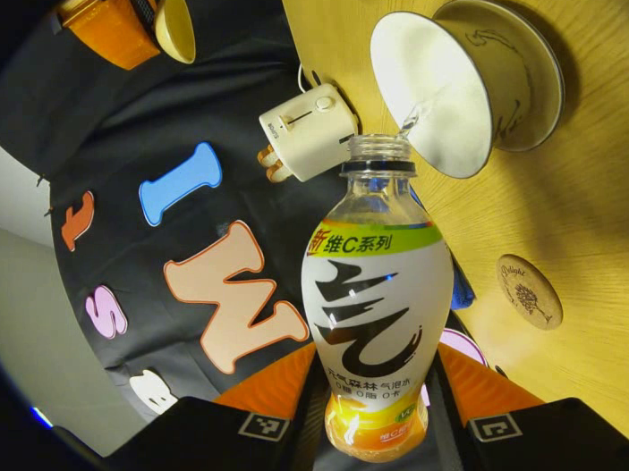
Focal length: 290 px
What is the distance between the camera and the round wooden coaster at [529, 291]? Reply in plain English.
Somewhere near 0.209 m.
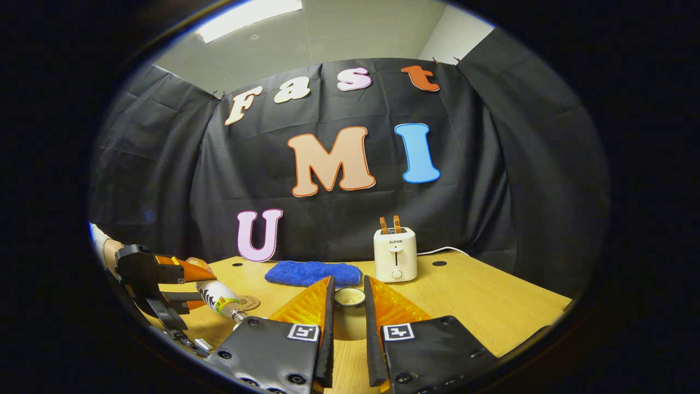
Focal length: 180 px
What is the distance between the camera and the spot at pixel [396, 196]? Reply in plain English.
Somewhere near 0.711 m.
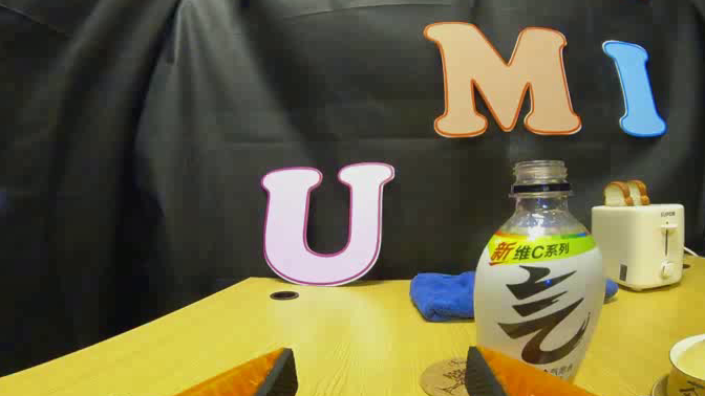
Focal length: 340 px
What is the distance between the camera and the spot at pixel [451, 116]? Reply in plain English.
Somewhere near 0.668 m.
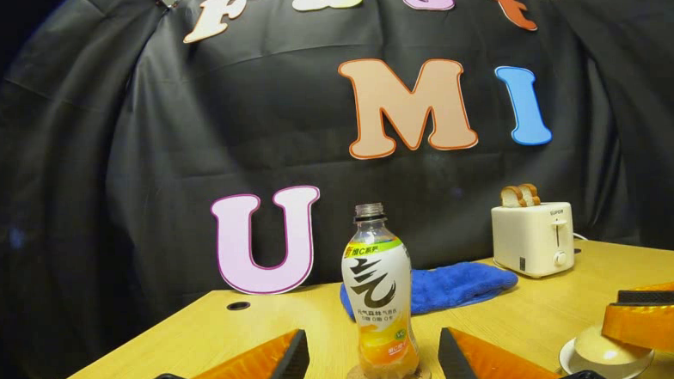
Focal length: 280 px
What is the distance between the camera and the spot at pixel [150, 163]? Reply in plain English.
Somewhere near 0.643 m.
